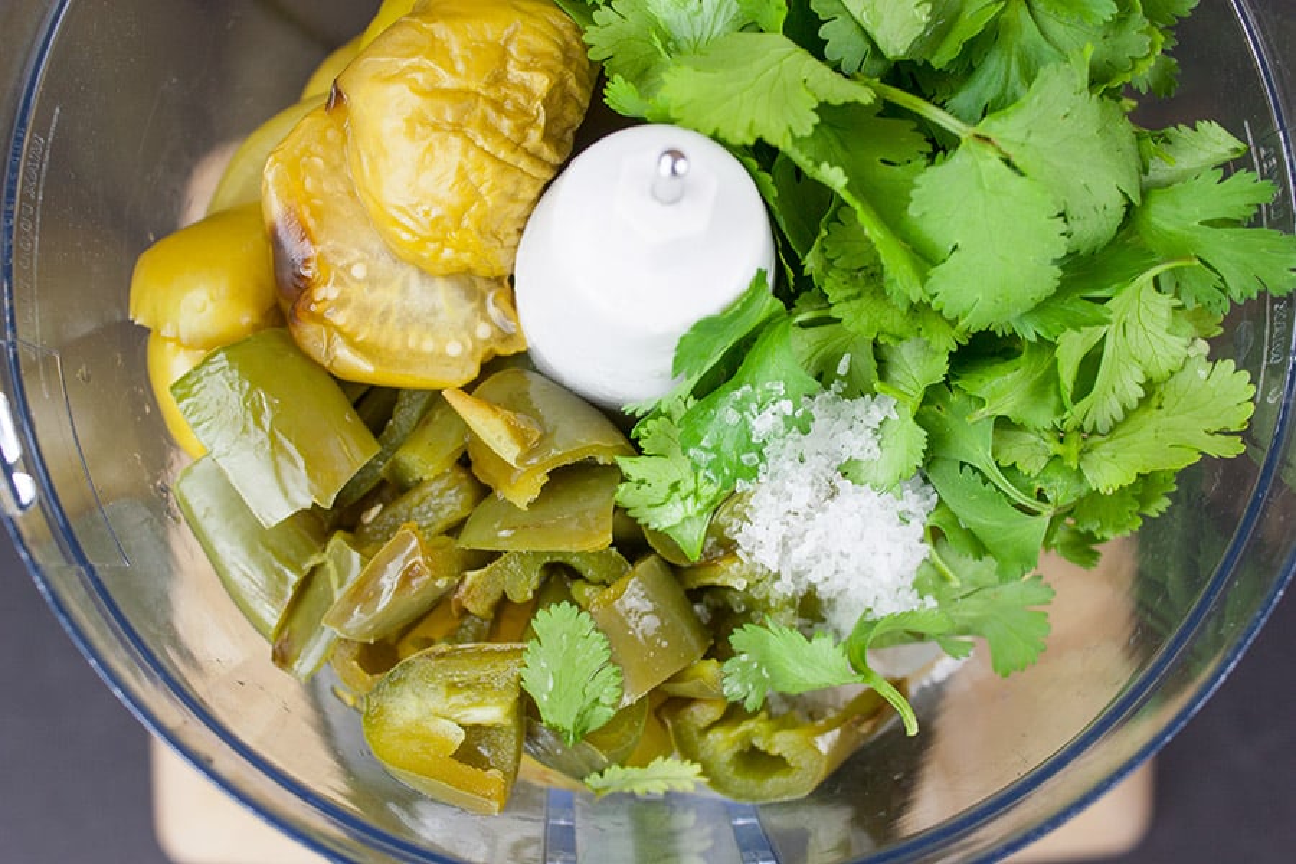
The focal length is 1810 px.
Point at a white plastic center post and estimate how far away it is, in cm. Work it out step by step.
Location: (635, 258)
Edges: (552, 376), (716, 146)
Span in the image = sqrt((716 - 552)**2 + (376 - 146)**2) = 282 px
Actual span ~ 4.3 cm
Depth = focal length * actual span / span in the image = 1810 * 4.3 / 282 = 27.6 cm
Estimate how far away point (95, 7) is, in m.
0.317
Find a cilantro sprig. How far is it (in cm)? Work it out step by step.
Location: (570, 671)
Edges: (555, 604), (583, 736)
Span in the image = sqrt((583 - 555)**2 + (736 - 604)**2) = 135 px
Actual span ~ 2.2 cm
Depth = focal length * actual span / span in the image = 1810 * 2.2 / 135 = 29.5 cm
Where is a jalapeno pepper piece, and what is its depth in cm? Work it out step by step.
Location: (768, 745)
Edges: (676, 748), (866, 739)
Span in the image = sqrt((866 - 676)**2 + (748 - 739)**2) = 190 px
Actual span ~ 3.3 cm
Depth = focal length * actual span / span in the image = 1810 * 3.3 / 190 = 31.4 cm
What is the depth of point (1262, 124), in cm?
31.2
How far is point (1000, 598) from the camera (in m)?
0.301
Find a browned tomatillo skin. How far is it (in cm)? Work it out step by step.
Location: (369, 278)
Edges: (268, 163), (464, 382)
Span in the image = sqrt((464 - 268)**2 + (382 - 163)**2) = 294 px
Actual span ~ 4.9 cm
Depth = focal length * actual span / span in the image = 1810 * 4.9 / 294 = 30.2 cm
